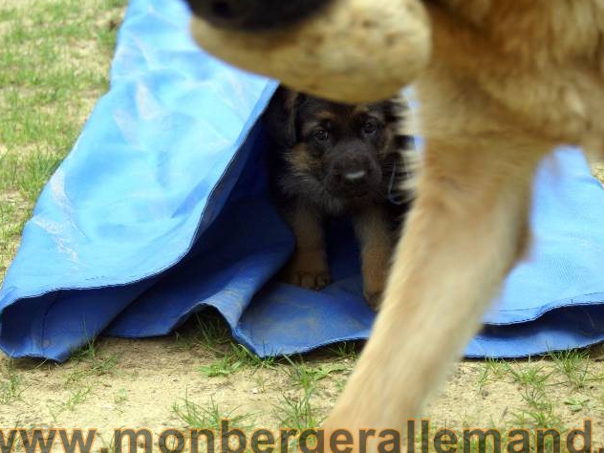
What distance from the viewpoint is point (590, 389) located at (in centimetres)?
298

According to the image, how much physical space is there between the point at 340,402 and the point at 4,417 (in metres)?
1.52

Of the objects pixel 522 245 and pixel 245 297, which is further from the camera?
pixel 245 297

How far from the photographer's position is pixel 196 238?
3386 mm

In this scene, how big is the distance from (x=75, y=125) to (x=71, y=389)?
8.25 feet

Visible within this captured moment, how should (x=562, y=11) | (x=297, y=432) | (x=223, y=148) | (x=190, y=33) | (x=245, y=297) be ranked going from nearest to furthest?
(x=190, y=33) < (x=562, y=11) < (x=297, y=432) < (x=245, y=297) < (x=223, y=148)

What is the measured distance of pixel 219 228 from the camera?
13.3 ft

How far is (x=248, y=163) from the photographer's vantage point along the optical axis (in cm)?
432

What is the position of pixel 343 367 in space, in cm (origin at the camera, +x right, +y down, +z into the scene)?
(15, 51, 323)

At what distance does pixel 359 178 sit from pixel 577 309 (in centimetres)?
101

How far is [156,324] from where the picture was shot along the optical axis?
3503 millimetres

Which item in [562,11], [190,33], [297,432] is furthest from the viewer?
[297,432]

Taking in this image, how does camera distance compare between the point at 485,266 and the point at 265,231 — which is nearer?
the point at 485,266

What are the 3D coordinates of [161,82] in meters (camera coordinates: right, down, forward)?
(-0.77, -0.79, 4.97)

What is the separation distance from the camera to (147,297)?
12.0 ft

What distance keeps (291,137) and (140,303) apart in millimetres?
979

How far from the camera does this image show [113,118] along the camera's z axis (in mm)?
4561

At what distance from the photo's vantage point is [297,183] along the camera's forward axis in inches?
156

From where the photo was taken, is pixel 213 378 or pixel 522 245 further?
pixel 213 378

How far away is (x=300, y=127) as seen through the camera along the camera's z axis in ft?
13.0

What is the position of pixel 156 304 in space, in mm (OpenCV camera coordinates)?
(-582, 311, 3621)

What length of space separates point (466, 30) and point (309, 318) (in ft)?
6.84

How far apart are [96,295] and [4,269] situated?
62 centimetres
